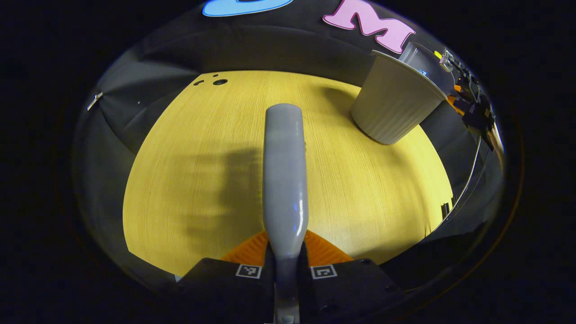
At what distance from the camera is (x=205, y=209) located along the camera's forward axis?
18.2 centimetres

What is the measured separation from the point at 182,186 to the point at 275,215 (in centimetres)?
19.1

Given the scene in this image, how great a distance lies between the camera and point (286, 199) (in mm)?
101

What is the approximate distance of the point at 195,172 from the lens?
207mm

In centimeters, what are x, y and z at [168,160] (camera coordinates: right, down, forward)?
(-22.9, -0.9, 20.7)

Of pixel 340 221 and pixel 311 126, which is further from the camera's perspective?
pixel 311 126

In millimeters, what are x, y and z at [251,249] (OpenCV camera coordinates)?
(-28, 75, 91)

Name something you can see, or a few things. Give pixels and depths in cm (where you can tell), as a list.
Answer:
- yellow desk (202, 180): 20.3 cm
- grey broom (285, 175): 10.7 cm
- dustpan (425, 60)

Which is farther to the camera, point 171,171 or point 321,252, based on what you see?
point 171,171

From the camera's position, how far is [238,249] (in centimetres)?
9.0

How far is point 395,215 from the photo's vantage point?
0.746 ft

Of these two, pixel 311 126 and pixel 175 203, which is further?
pixel 311 126

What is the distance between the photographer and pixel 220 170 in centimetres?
21.7

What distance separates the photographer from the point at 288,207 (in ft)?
0.33

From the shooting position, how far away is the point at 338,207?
0.22 m

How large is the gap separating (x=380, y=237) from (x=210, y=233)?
294 mm

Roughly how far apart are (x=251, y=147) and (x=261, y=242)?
7.27 inches

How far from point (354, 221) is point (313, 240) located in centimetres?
14.5
